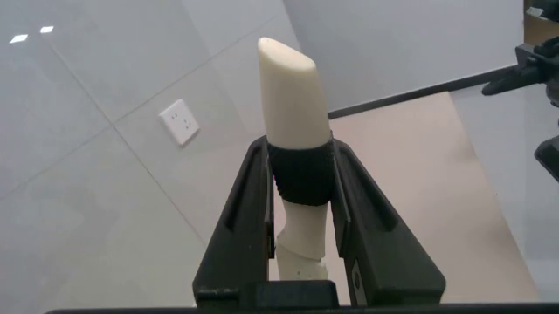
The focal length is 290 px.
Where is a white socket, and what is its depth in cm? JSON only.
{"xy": [179, 122], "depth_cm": 65.9}
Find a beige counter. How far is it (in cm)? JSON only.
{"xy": [419, 149], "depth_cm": 75.5}
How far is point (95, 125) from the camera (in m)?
0.483
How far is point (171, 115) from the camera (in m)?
0.641
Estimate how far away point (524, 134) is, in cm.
183.0
